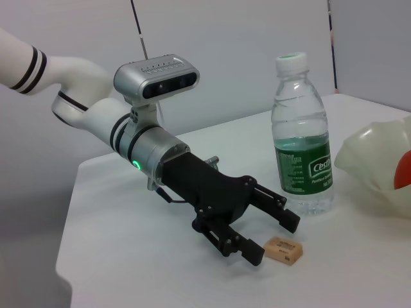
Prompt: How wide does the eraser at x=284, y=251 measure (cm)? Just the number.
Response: 2.3

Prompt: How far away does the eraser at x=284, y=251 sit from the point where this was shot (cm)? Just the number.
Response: 37.5

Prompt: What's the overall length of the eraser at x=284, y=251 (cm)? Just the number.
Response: 3.6

